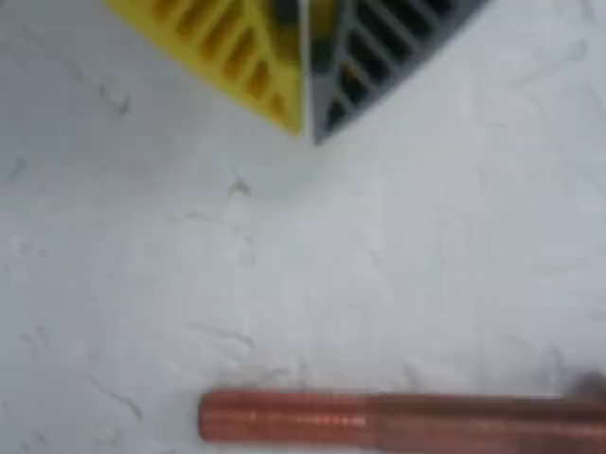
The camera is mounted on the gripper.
Input: Are the camera and the surface at 186,323 separated by more than 10 in? Write 1 for yes and 0 for no.
Output: 0
Input: Less than 2 in from the camera: is that where the surface at 401,381 is? Write 1 for yes and 0 for no.
Output: 0
Input: What's the spatial distance between the surface at 36,355 and the surface at 145,334? Report lengths in inches.
Output: 1.5
Input: I'd like the distance from the camera to the surface at 414,374. Report lengths in inches.
Output: 5.7
